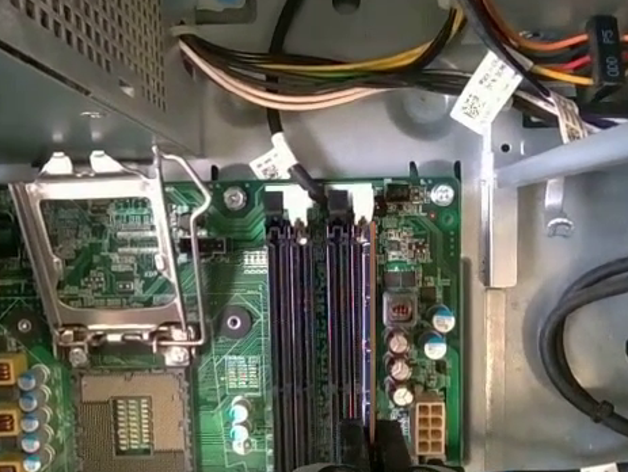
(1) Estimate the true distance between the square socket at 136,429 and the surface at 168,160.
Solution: ~96 mm
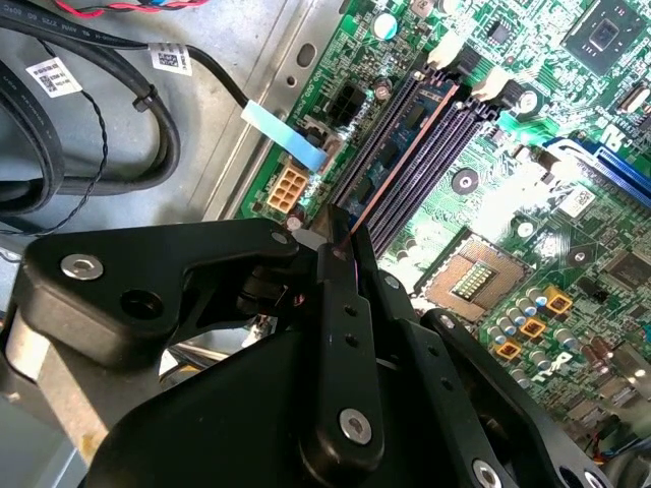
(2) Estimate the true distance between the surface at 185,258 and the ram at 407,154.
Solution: ~111 mm
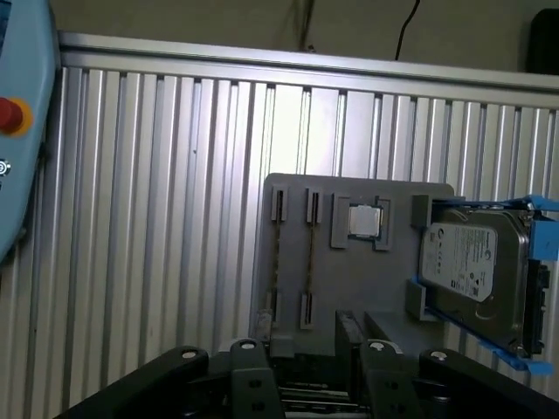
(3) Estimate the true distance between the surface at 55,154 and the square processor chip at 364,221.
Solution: ~336 mm
